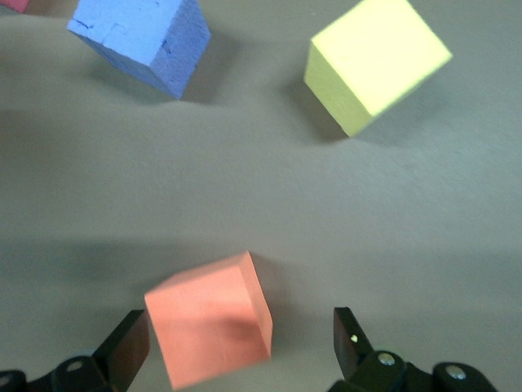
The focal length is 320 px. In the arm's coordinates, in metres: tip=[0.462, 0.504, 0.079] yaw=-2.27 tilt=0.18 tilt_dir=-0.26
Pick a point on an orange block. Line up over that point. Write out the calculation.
Orange block: pixel (209, 312)
Going straight down, the gripper lands at: (247, 300)
Offset right in the image ≈ -0.023 m
Offset up in the image ≈ -0.007 m
Image right, in the arm's axes = (cos(yaw), sin(yaw)) = (cos(-2.27), sin(-2.27)) = (-0.644, -0.765)
Image up, in the arm's axes = (-sin(yaw), cos(yaw)) = (0.765, -0.644)
Move = offset right * image right + offset up * image up = -0.023 * (-0.644, -0.765) + (-0.007) * (0.765, -0.644) = (0.009, 0.022) m
Goal = tip + move = (0.462, 0.504) + (0.009, 0.022) = (0.471, 0.526) m
Distance to move = sqrt(0.009^2 + 0.022^2) = 0.024 m
Lined up already (within 0.02 m)? 0.024 >= 0.02, so no
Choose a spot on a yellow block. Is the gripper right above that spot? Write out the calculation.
Yellow block: pixel (370, 57)
Going straight down, the gripper lands at: (247, 300)
Offset right in the image ≈ 0.075 m
Offset up in the image ≈ 0.141 m
Image right, in the arm's axes = (cos(yaw), sin(yaw)) = (cos(-2.27), sin(-2.27)) = (-0.644, -0.765)
Image up, in the arm's axes = (-sin(yaw), cos(yaw)) = (0.765, -0.644)
Move = offset right * image right + offset up * image up = 0.075 * (-0.644, -0.765) + 0.141 * (0.765, -0.644) = (0.060, -0.148) m
Goal = tip + move = (0.462, 0.504) + (0.060, -0.148) = (0.522, 0.356) m
Distance to move = sqrt(0.060^2 + (-0.148)^2) = 0.160 m
Lined up (within 0.02 m)? 0.160 >= 0.02, so no
